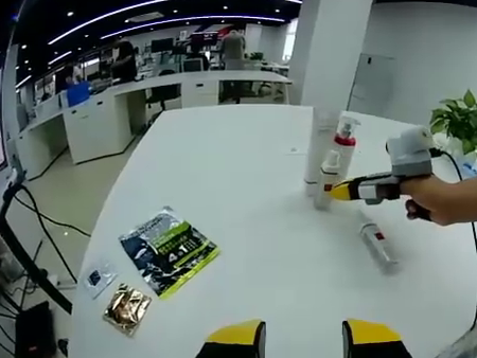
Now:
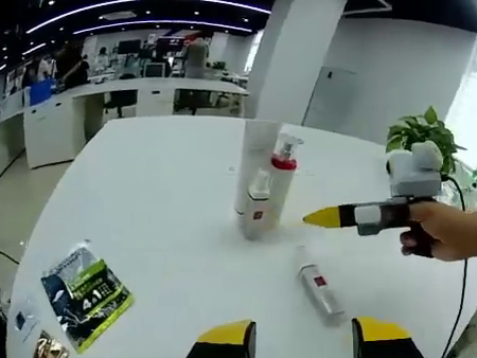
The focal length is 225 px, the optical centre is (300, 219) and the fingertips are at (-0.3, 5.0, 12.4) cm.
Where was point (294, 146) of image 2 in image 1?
[353, 126]
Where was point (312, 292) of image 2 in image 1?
[373, 245]
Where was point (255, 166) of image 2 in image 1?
[324, 144]
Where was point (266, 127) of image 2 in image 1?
[326, 111]
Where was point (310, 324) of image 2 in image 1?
[370, 273]
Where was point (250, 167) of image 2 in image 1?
[320, 145]
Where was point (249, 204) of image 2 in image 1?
[320, 178]
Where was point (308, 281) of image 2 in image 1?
[370, 236]
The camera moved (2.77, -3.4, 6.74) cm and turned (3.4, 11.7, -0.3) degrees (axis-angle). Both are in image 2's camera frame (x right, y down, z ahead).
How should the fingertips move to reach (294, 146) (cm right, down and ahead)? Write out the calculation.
Same point in image 1: (353, 126)
Lens distortion: too large to triangulate
Depth by eye ≈ 33.6 cm
Right of the camera ≈ -1.0 cm
Down from the camera ≈ -11.3 cm
Offset = (right, down, depth) - fingertips = (-1.0, -11.3, 33.6) - (-0.3, 5.0, 12.4) = (-0.7, -16.3, 21.2) cm
Is that point where the fingertips would close? no
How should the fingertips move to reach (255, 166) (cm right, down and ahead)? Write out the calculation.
Same point in image 1: (324, 144)
Lens distortion: too large to triangulate
Depth by eye ≈ 31.9 cm
Right of the camera ≈ -6.5 cm
Down from the camera ≈ -7.7 cm
Offset = (right, down, depth) - fingertips = (-6.5, -7.7, 31.9) - (-0.3, 5.0, 12.4) = (-6.2, -12.7, 19.5) cm
Is that point where the fingertips would close? no
